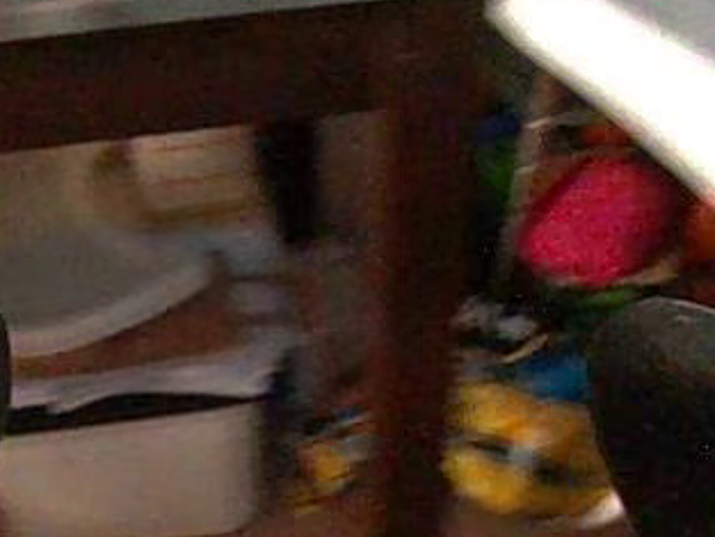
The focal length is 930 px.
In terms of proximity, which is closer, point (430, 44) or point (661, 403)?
point (661, 403)

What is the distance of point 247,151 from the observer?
42.74 inches

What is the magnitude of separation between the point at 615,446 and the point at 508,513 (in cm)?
88.1

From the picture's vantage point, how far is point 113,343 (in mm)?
938

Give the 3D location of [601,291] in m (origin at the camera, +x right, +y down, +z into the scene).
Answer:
(0.246, 0.024, 0.986)

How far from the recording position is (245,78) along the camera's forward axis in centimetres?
54.4

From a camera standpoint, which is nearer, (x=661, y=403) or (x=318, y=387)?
(x=661, y=403)

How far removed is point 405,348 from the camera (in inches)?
27.49

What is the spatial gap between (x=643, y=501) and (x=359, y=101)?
50.1cm

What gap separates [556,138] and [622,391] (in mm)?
907

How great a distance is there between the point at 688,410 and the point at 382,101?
50.5 cm

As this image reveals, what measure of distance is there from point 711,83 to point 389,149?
0.814 feet

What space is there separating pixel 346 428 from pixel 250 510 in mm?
149

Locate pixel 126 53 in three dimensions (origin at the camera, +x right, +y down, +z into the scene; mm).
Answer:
(-132, -122, 516)

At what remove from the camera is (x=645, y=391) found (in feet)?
0.305

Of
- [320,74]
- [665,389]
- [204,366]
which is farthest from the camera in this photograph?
[204,366]

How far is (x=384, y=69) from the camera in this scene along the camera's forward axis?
559mm

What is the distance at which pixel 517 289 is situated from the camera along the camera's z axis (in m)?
1.042

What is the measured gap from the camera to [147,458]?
947 mm

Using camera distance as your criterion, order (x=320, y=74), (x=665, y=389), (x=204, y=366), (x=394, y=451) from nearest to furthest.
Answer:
1. (x=665, y=389)
2. (x=320, y=74)
3. (x=394, y=451)
4. (x=204, y=366)

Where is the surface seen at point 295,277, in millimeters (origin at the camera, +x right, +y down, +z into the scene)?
(-73, 10, 1039)

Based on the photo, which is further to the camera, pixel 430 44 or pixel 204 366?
pixel 204 366

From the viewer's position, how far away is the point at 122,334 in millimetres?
948
